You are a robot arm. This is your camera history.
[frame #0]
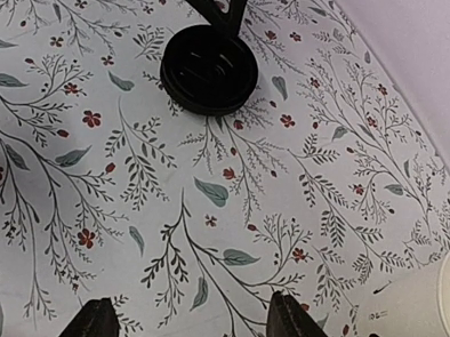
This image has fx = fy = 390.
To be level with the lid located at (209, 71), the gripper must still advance 28.8cm.
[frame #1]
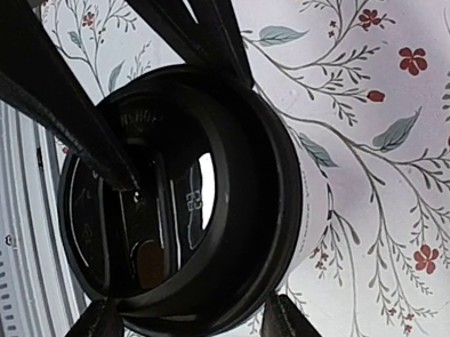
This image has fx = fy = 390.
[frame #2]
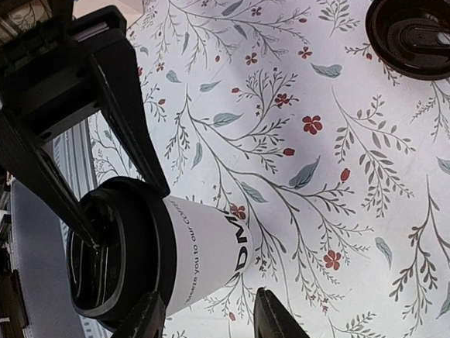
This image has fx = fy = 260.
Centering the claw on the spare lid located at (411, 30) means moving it 16.5cm to the right and 12.5cm up.
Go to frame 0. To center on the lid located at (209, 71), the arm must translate right.
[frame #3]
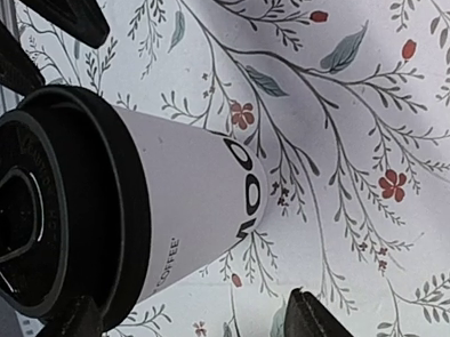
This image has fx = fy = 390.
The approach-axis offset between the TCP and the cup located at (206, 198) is 5.2cm.
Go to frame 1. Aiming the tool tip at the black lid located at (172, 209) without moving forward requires 0.5cm to the left and 1.8cm up.
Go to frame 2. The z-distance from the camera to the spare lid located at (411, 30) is 14.5cm.
